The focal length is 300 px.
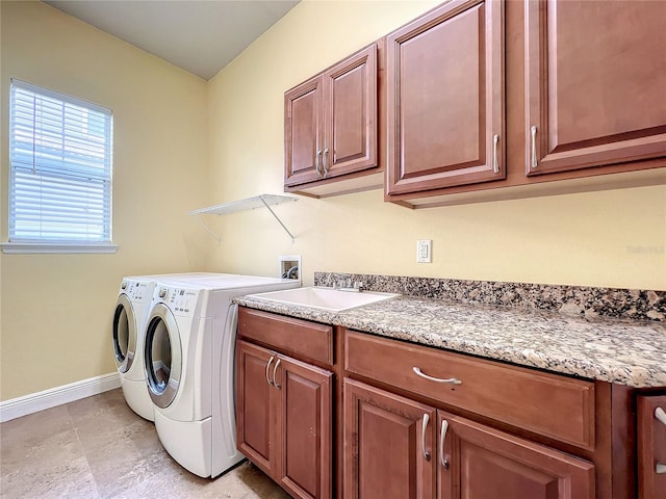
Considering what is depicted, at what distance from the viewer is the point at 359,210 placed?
178 cm

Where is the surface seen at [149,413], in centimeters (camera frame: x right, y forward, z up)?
(-123, 198, -110)

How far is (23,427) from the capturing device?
6.30ft

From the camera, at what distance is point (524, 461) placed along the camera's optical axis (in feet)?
2.29

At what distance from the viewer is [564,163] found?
2.91 feet

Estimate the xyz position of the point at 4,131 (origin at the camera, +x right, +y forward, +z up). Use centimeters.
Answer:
(-222, 200, 80)

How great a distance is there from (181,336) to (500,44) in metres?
1.84

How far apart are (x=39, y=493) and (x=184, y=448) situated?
2.14ft

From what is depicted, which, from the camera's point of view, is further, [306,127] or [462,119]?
[306,127]

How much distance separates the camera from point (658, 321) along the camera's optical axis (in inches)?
37.1

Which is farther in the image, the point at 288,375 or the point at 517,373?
the point at 288,375

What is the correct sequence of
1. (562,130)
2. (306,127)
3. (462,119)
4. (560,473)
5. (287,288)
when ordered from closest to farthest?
1. (560,473)
2. (562,130)
3. (462,119)
4. (306,127)
5. (287,288)

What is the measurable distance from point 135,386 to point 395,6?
2871 millimetres

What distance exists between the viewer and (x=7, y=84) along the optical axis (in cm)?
201

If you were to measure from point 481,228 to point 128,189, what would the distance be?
9.02 feet

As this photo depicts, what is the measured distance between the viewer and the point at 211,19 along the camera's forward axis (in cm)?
225

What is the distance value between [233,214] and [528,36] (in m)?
2.40

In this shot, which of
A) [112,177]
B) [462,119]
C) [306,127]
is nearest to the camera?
[462,119]

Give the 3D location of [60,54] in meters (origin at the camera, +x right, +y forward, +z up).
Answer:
(-2.05, 2.22, 1.47)

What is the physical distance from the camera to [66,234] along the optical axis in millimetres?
2232

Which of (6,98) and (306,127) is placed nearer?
(306,127)

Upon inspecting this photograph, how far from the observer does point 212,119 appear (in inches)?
119

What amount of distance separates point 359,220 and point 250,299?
2.54ft
